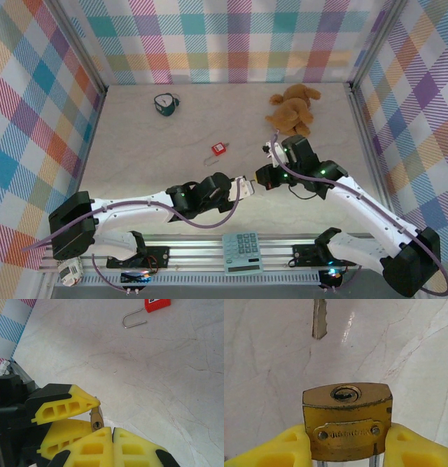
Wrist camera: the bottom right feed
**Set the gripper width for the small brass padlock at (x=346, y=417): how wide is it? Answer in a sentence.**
It's about 0.030 m across.

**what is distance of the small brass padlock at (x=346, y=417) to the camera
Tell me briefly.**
Around 0.078 m.

